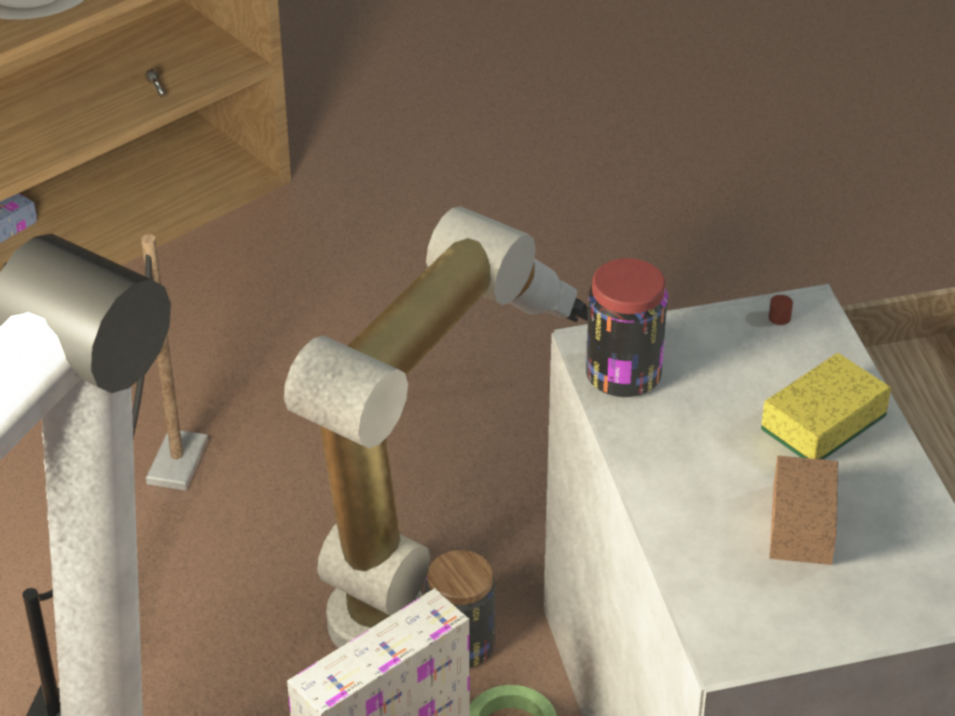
<question>I'm trying to tell which is farther from the camera, the cylinder at x=781, y=309 or pixel x=952, y=270.</question>
<answer>Pixel x=952, y=270.</answer>
<question>Estimate the camera's range to the sponge at x=825, y=408. [feet]</question>
<answer>About 7.1 feet.</answer>
<question>Tell me how much more distant pixel x=34, y=690 is than the jar at x=626, y=327. [feet]</question>
<answer>About 1.2 feet.</answer>
